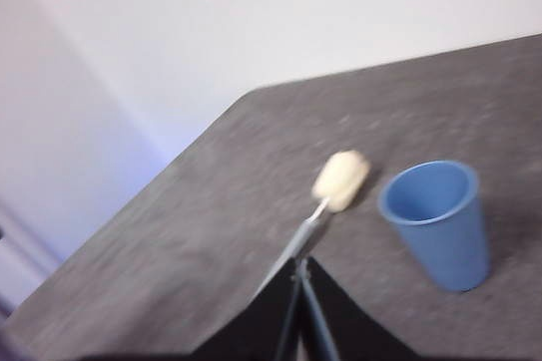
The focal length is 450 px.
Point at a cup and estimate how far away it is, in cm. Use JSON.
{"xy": [429, 202], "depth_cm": 43.8}
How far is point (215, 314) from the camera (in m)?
0.558
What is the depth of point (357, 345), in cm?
7.2
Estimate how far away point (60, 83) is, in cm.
138.7
